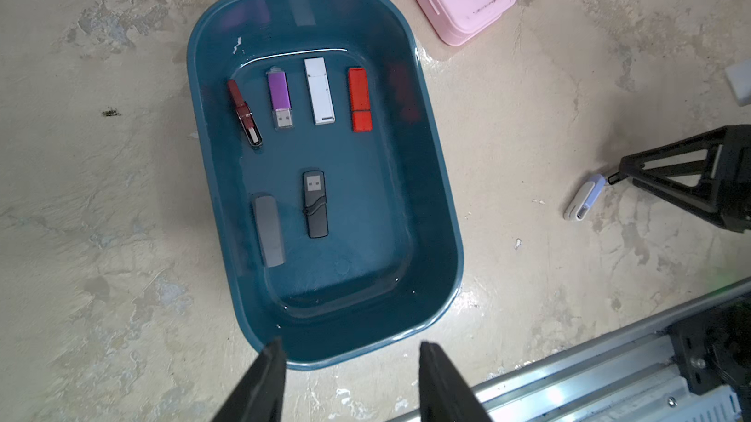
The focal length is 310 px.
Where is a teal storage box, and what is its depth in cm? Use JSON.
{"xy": [434, 202], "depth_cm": 25.0}
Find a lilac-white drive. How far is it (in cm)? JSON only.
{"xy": [585, 198], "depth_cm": 32.7}
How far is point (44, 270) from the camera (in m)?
0.227
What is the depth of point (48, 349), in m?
0.223
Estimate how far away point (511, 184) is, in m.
0.320
